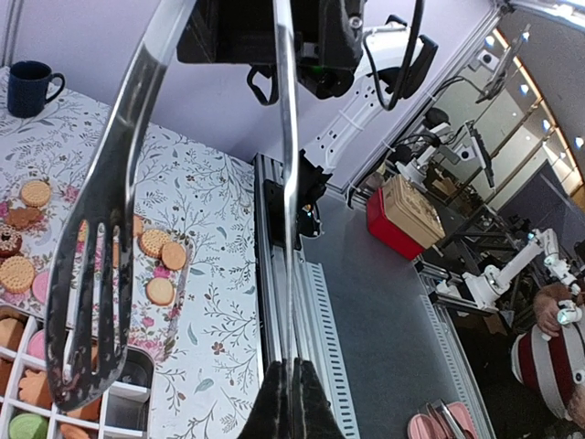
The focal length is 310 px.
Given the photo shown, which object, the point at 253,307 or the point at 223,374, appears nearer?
the point at 223,374

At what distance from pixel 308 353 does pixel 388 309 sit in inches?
10.61

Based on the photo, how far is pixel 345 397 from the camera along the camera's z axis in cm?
41.5

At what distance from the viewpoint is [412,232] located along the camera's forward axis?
810mm

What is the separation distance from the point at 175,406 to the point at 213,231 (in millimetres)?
299

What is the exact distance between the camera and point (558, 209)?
2443 mm

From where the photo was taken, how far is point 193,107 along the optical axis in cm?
67.8

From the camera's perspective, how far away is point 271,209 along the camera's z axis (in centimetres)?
64.5

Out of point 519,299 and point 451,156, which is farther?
point 519,299

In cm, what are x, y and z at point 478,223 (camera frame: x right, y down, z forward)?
(245.0, 10.8, 354.5)

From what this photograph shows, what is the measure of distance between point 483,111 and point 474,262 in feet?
7.736

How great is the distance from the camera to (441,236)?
799 mm

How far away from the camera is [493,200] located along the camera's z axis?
169.00 inches

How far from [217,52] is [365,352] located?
0.518 metres

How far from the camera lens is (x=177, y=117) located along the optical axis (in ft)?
2.258

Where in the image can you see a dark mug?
[29, 87]

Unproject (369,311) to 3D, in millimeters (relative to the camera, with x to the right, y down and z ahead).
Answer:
(162, 194, 597)

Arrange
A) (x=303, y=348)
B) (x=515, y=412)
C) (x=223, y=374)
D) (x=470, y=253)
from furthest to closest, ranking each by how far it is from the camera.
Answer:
(x=470, y=253) → (x=515, y=412) → (x=303, y=348) → (x=223, y=374)
